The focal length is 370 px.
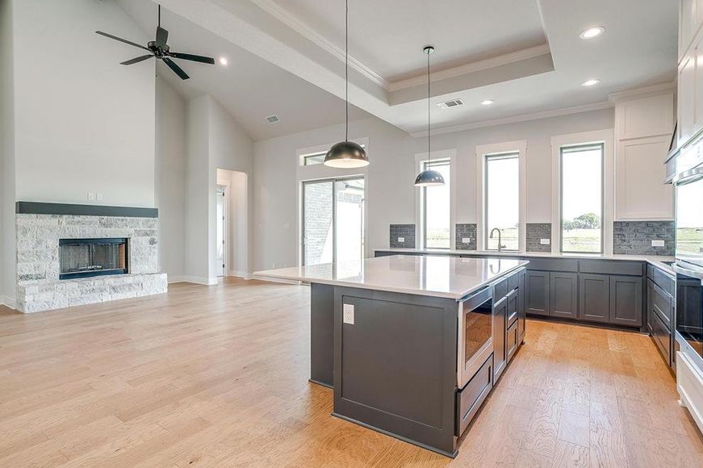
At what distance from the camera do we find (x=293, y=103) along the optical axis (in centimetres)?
697

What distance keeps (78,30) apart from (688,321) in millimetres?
8241

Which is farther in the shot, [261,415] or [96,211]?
[96,211]

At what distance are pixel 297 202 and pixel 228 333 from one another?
406 cm

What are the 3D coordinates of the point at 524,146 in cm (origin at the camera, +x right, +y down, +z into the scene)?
(256, -130, 540)

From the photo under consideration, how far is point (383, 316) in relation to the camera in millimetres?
2147

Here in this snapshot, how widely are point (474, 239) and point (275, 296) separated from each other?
3504 mm

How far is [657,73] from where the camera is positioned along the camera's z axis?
393 centimetres

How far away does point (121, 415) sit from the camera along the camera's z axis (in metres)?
2.36

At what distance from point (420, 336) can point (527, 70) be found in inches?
139

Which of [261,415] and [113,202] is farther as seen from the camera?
[113,202]

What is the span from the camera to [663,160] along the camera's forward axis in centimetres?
425

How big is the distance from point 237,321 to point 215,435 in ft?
8.70

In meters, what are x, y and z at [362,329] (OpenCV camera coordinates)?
(0.07, 0.58, 2.24)

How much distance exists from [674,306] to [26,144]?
7.79m

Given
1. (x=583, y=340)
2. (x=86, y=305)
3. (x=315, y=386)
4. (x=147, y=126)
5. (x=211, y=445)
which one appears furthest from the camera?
(x=147, y=126)

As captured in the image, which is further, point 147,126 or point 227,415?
point 147,126

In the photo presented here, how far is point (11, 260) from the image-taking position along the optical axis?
537 cm

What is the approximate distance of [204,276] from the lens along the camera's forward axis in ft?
25.3

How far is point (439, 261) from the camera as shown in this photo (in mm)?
3692

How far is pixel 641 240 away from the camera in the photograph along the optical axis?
15.1 ft

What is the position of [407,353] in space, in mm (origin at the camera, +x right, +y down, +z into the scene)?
(318, 673, 2068)

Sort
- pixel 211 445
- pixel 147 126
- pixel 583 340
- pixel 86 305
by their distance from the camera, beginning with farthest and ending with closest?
pixel 147 126 → pixel 86 305 → pixel 583 340 → pixel 211 445
